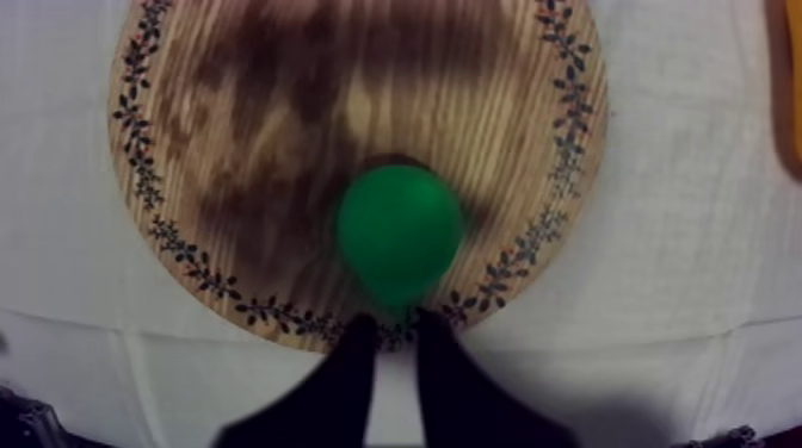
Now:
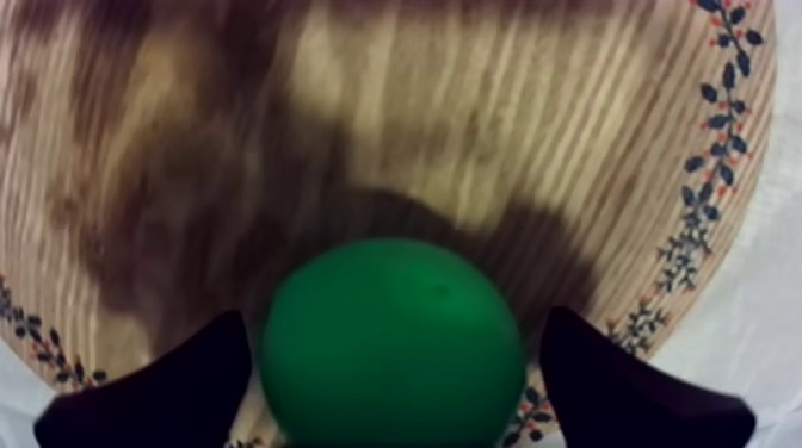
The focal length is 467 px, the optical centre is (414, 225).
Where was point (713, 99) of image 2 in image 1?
[562, 86]
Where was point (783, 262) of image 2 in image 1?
[664, 187]
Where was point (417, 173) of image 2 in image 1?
[410, 143]
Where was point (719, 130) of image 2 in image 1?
[570, 102]
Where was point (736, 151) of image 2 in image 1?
[585, 112]
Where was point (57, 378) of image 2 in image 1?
[201, 287]
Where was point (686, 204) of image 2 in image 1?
[559, 145]
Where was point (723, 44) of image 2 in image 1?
[564, 57]
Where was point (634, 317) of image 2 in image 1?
[543, 215]
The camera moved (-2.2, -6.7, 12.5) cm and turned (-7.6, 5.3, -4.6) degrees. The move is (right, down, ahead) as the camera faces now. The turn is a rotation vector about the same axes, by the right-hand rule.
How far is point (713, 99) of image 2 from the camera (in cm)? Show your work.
In image 1: (562, 86)
Lens distortion: too large to triangulate
Estimated depth ≈ 11.5 cm
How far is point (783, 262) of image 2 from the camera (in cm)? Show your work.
In image 1: (664, 187)
Lens distortion: too large to triangulate
Estimated depth ≈ 15.7 cm
